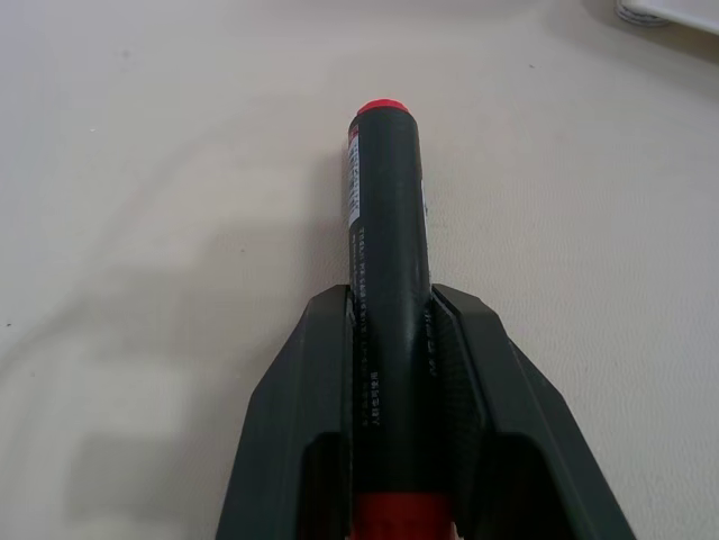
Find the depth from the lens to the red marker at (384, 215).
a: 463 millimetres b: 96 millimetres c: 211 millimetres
b: 96 millimetres
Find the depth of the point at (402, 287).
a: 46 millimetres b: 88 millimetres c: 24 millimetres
b: 88 millimetres
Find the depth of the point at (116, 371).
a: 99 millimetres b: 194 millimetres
a: 99 millimetres
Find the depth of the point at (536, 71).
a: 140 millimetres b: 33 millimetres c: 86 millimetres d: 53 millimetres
a: 140 millimetres
